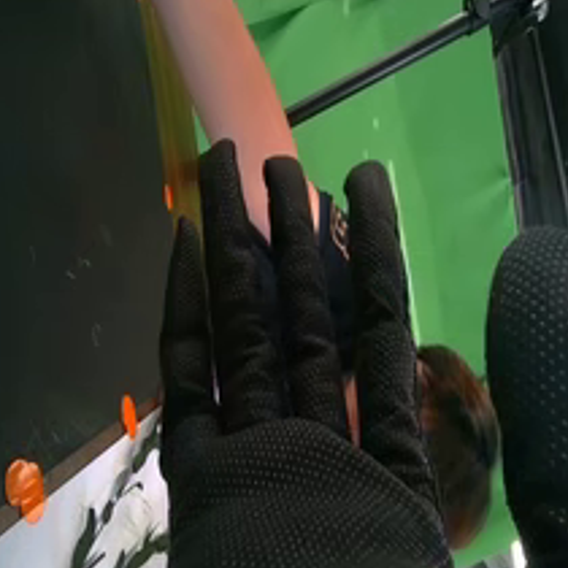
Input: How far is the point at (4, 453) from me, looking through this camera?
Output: 0.15 m
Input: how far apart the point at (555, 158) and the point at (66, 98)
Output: 3.20 m
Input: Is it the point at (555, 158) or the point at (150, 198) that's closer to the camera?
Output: the point at (150, 198)
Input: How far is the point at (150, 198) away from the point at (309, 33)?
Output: 1.20 m
